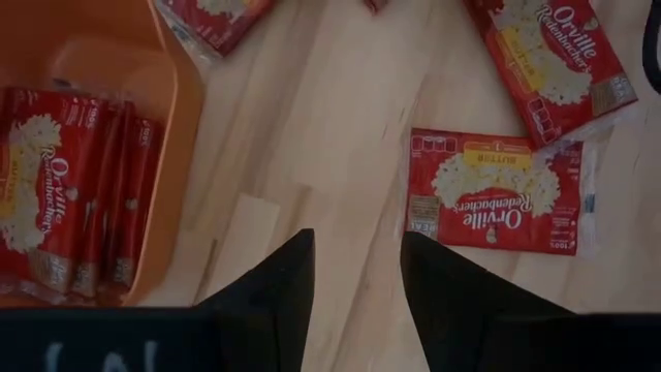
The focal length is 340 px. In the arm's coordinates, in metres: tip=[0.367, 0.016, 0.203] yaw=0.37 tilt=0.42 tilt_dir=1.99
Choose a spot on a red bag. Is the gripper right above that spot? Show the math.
Red bag: at (52, 138)
Where the gripper would land: (350, 225)
Gap right in the picture ≈ -0.239 m
Gap up in the picture ≈ 0.071 m
Picture right, in the arm's axes = (cos(yaw), sin(yaw)) = (cos(0.37), sin(0.37)) = (0.932, 0.362)
Picture up, in the arm's axes = (-sin(yaw), cos(yaw)) = (-0.362, 0.932)
Move = gap right · picture right + gap up · picture up = -0.239 · (0.932, 0.362) + 0.071 · (-0.362, 0.932) = (-0.248, -0.020) m
Target = tip + move = (0.367, 0.016) + (-0.248, -0.020) = (0.119, -0.004) m
Length of the move = √((-0.248)² + (-0.020)²) = 0.249 m
Lined up (within 0.02 m)? 0.249 ≥ 0.02, so no
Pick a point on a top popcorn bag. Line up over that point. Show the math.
Top popcorn bag: at (561, 70)
Where the gripper would land: (350, 225)
Gap right in the picture ≈ 0.192 m
Gap up in the picture ≈ 0.139 m
Picture right, in the arm's axes = (cos(yaw), sin(yaw)) = (cos(0.37), sin(0.37)) = (0.932, 0.362)
Picture up, in the arm's axes = (-sin(yaw), cos(yaw)) = (-0.362, 0.932)
Move = gap right · picture right + gap up · picture up = 0.192 · (0.932, 0.362) + 0.139 · (-0.362, 0.932) = (0.129, 0.199) m
Target = tip + move = (0.367, 0.016) + (0.129, 0.199) = (0.496, 0.215) m
Length of the move = √(0.129² + 0.199²) = 0.237 m
Lined up to begin with (within 0.02 m)? 0.237 ≥ 0.02, so no
